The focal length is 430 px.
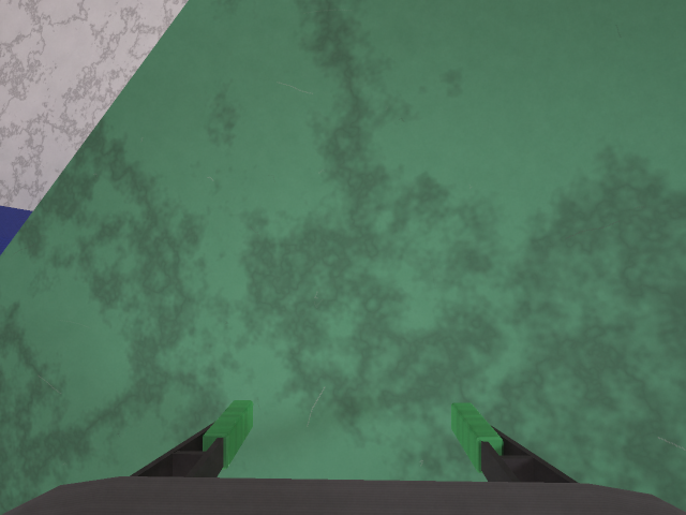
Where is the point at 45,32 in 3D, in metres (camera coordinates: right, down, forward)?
(-1.078, -0.814, 1.568)

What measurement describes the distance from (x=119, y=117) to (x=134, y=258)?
0.09 m

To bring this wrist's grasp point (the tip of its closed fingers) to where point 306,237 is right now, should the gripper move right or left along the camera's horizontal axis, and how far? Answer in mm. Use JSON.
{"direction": "left", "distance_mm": 21}

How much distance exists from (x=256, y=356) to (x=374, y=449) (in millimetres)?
72

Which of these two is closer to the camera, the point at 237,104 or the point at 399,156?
the point at 399,156

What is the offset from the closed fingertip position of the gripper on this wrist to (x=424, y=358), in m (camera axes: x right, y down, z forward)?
(0.033, -0.010, 0.041)

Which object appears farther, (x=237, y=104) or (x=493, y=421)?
(x=237, y=104)

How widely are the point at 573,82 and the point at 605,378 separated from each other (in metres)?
0.12

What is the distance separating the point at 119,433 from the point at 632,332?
10.26 inches

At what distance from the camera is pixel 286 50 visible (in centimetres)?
22.6

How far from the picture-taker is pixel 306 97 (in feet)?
0.72

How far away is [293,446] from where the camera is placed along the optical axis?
0.688ft

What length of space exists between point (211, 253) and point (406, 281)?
0.350 feet

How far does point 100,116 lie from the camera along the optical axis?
145.1 centimetres

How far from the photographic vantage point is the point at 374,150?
0.21 m

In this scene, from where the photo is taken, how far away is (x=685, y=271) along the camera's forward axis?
163 millimetres

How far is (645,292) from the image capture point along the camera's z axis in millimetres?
167

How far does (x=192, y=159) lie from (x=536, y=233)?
0.595ft

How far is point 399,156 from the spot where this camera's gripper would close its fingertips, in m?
0.12

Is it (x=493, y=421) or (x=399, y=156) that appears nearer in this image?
(x=493, y=421)

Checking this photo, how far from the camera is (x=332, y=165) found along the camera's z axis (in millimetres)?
213

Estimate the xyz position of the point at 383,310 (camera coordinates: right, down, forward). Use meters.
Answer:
(0.019, 0.025, 0.200)

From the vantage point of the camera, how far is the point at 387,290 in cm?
20.0

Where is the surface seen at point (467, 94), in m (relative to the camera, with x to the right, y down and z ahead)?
(0.056, -0.073, 0.194)
